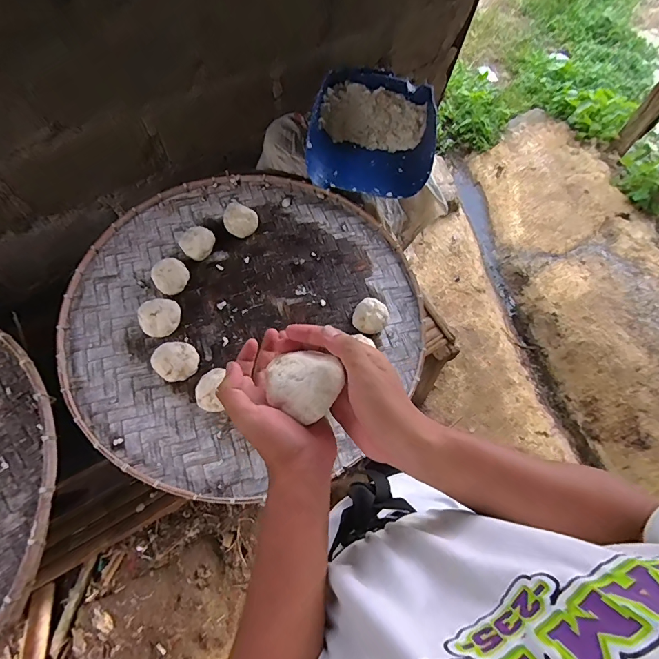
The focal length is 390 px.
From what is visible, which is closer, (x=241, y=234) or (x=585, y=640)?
(x=585, y=640)

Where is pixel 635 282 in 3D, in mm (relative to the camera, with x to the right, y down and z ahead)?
(1224, -186, 1573)

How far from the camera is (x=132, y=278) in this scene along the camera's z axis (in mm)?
818

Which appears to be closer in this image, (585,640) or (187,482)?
(585,640)

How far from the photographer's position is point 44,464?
643 mm

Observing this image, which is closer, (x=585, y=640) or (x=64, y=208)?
(x=585, y=640)

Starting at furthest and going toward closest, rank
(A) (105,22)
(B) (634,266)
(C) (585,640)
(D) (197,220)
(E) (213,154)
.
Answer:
1. (B) (634,266)
2. (E) (213,154)
3. (D) (197,220)
4. (A) (105,22)
5. (C) (585,640)

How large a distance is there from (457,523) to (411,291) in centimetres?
58.3

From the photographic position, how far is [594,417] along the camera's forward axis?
144.3 centimetres

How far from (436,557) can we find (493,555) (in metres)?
0.048

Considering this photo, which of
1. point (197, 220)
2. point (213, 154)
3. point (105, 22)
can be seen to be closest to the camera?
point (105, 22)

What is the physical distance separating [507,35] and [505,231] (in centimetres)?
127.6

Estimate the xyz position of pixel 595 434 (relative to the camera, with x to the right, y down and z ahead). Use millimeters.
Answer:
(969, 383, 1436)

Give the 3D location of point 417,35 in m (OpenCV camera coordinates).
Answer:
(0.232, -0.776, 1.039)

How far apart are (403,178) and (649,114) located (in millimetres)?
1419

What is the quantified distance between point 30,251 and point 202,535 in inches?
36.33

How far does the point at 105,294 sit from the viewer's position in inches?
31.30

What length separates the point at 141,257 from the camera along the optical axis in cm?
84.4

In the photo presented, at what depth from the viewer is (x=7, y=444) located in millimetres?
664

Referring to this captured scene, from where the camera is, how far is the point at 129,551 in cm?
117.8

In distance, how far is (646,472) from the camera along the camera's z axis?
4.439 ft

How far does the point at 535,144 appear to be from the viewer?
1816mm

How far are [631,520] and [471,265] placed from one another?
142.6 cm
